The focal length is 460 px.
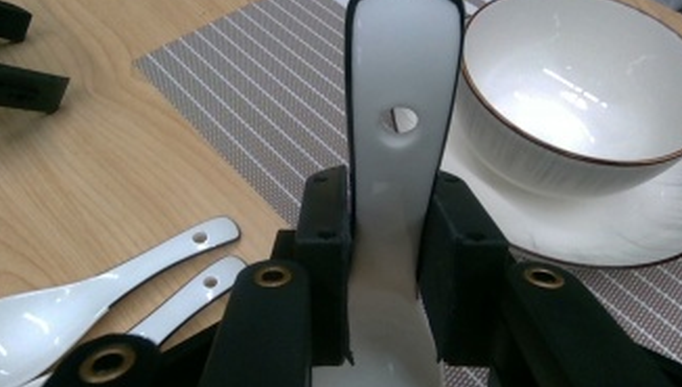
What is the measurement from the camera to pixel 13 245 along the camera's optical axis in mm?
230

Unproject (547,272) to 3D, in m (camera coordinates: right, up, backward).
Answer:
(0.032, -0.012, -0.072)

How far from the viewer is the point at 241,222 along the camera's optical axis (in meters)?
0.242

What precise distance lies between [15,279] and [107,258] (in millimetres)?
43

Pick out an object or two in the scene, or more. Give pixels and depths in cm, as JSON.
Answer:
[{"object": "white spoon", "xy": [402, 93], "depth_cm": 8.1}, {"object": "bowl", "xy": [584, 82], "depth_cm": 24.0}]

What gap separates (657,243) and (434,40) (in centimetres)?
20.4

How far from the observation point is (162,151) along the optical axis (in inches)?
10.44

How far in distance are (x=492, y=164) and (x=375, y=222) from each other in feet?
0.486

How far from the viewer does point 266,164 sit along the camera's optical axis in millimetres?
263

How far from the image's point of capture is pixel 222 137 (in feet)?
0.893

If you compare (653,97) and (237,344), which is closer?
(237,344)

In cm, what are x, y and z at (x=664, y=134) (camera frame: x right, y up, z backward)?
(15.1, 2.7, -21.2)

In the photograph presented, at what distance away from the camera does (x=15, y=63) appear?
301 millimetres

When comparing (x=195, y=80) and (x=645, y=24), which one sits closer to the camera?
(x=645, y=24)

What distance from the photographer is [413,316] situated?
3.65 inches

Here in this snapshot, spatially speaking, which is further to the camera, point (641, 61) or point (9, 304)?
point (641, 61)

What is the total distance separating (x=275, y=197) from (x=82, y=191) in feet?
0.350

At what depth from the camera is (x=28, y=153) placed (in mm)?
262
